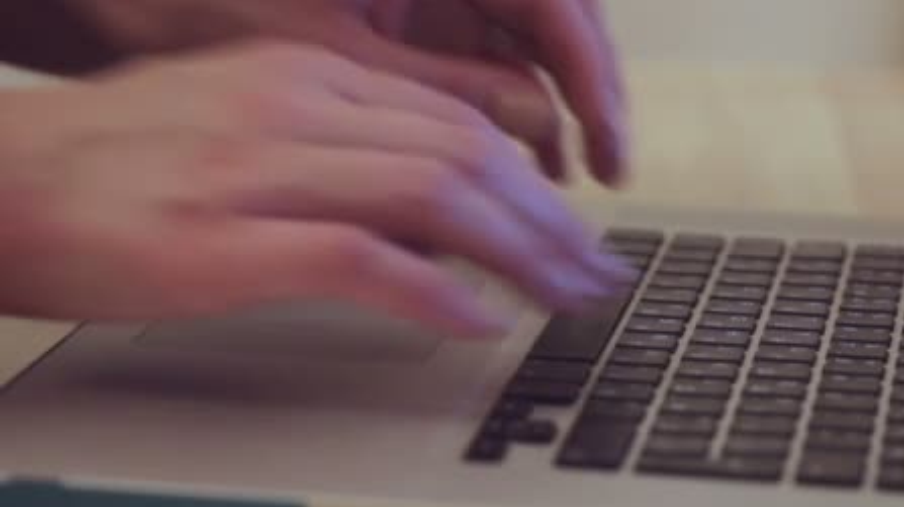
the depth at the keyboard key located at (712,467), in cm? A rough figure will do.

63cm

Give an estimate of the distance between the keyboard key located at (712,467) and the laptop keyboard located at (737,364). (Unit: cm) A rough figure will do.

8cm

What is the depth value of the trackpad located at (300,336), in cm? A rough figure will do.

73cm

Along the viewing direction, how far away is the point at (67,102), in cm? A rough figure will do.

68cm

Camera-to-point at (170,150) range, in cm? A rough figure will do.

66cm

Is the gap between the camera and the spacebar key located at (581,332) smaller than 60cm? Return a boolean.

false

